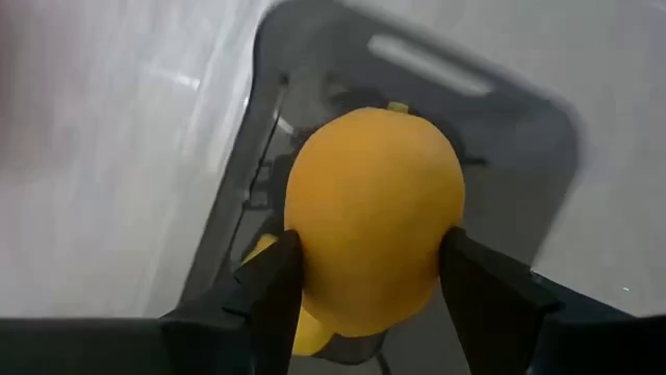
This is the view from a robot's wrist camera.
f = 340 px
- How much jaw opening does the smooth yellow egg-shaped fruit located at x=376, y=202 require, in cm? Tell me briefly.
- 4.8 centimetres, roughly.
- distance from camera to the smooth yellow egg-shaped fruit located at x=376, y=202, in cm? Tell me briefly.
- Roughly 9.0 centimetres.
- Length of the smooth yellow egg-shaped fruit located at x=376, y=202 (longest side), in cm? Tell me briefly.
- Estimated 6.9 centimetres.
